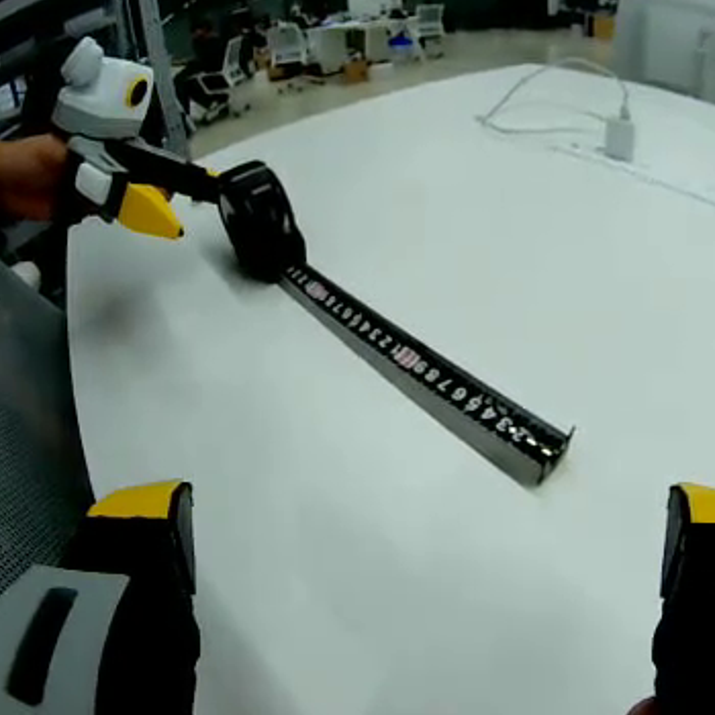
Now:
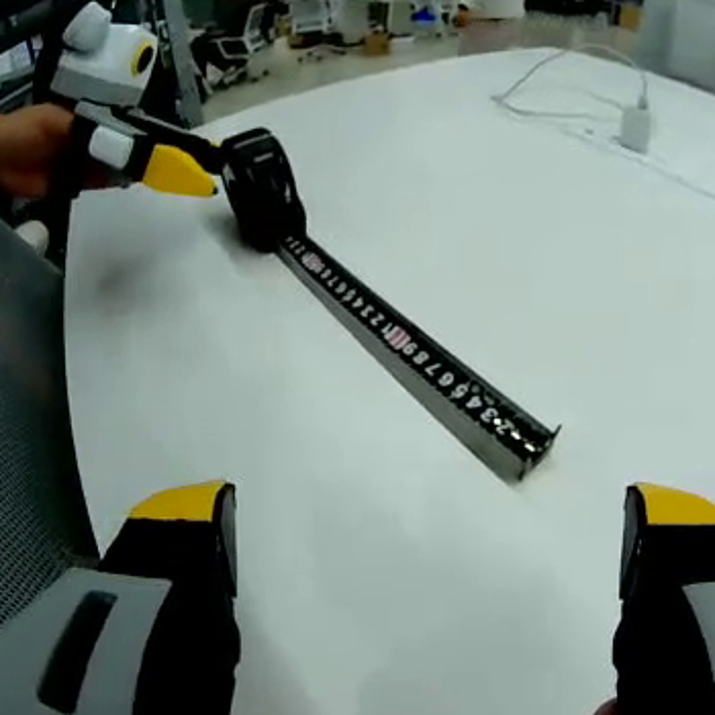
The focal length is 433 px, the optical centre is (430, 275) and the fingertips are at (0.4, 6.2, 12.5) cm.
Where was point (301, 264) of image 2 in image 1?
[304, 293]
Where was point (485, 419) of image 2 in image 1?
[500, 429]
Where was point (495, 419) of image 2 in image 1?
[510, 428]
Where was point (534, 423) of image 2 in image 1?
[549, 428]
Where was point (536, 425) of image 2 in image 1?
[550, 430]
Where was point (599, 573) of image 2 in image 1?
[623, 569]
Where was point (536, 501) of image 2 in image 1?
[554, 504]
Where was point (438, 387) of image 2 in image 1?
[451, 401]
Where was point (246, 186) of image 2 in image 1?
[244, 219]
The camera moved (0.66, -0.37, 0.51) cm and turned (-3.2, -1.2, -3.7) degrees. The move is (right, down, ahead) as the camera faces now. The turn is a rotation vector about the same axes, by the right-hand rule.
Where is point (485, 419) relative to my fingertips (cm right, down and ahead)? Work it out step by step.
Match in image 1: (500, 429)
Lens distortion: too large to triangulate
Depth by eye ≈ 19.5 cm
Right of the camera ≈ 2.6 cm
Down from the camera ≈ 6.8 cm
From the fingertips = (right, down, depth) - fingertips = (2.6, 6.8, 19.5) - (0.4, 6.2, 12.5) = (2.2, 0.6, 7.0) cm
Would the fingertips close on that exact spot? no
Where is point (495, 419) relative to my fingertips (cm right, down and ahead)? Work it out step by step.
Match in image 1: (510, 428)
Lens distortion: too large to triangulate
Depth by eye ≈ 19.3 cm
Right of the camera ≈ 3.1 cm
Down from the camera ≈ 6.7 cm
From the fingertips = (right, down, depth) - fingertips = (3.1, 6.7, 19.3) - (0.4, 6.2, 12.5) = (2.7, 0.5, 6.8) cm
Would the fingertips close on that exact spot? no
